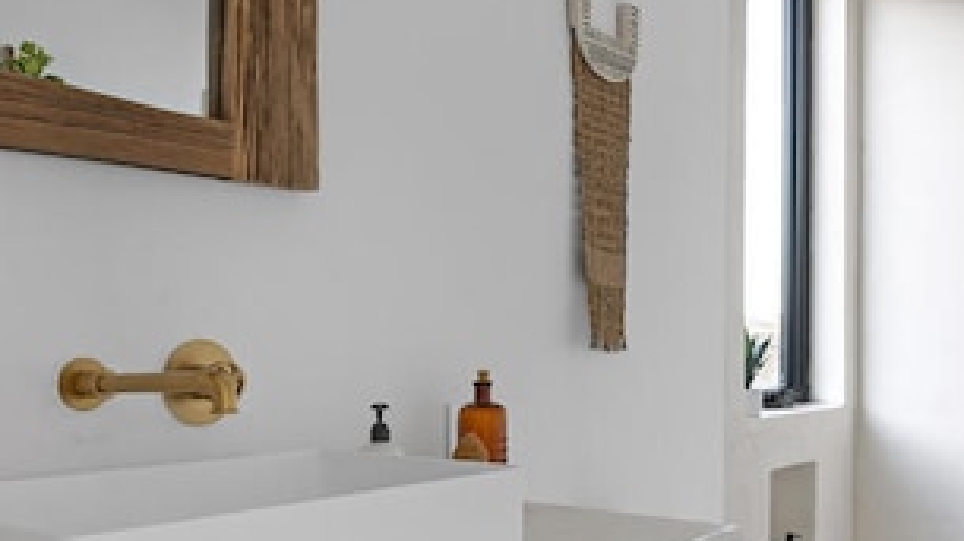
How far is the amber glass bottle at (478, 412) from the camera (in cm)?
142.8
